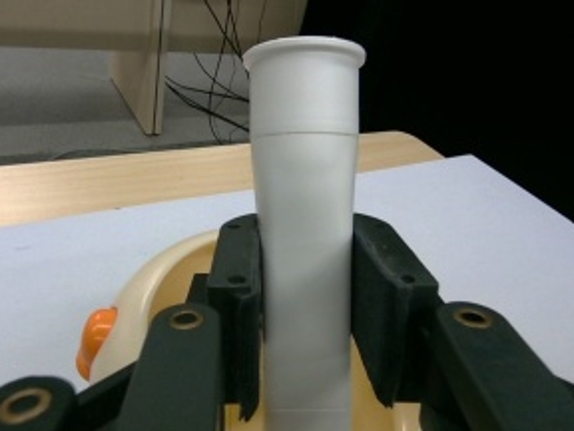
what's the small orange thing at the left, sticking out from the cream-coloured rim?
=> A rounded orange knob, maybe a duck's beak
Could you figure out which of the surface at (489, 184) and the surface at (282, 236) is farther away?
=> The surface at (489, 184)
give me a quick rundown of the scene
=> A dark two-jaw gripper is holding a white cylindrical object with a flared rim upright. Behind it is a cream bowl-like container with an orange bit on its side, on a white surface over a light wood table. Some black cables hang in the background near a grey floor.
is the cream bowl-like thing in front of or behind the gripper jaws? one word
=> Behind
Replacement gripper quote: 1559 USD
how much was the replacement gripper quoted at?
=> It was quoted at 1559 USD.
